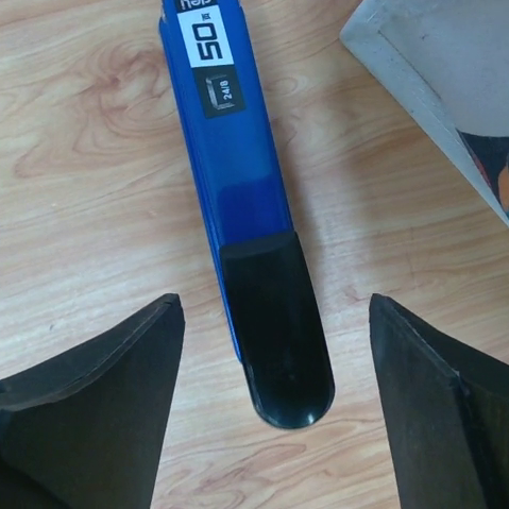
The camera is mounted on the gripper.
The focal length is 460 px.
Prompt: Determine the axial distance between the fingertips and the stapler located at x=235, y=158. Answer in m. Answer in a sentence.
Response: For the fingertips to be even with the stapler, the arm must advance 0.032 metres.

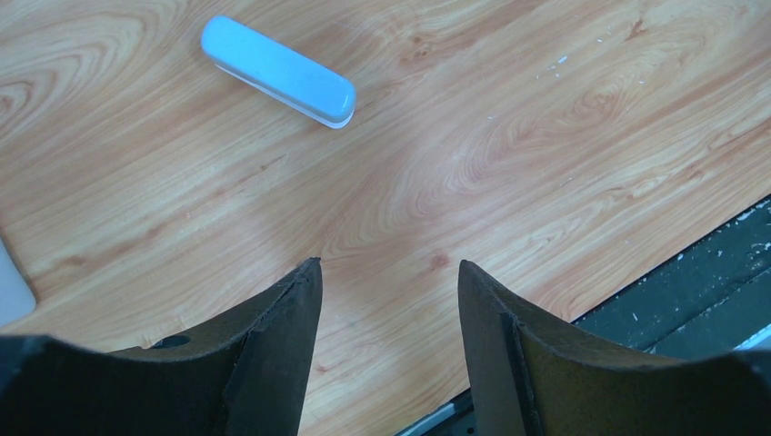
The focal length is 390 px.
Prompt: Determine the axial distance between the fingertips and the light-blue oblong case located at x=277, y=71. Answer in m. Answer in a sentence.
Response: For the fingertips to be even with the light-blue oblong case, the arm must advance 0.149 metres.

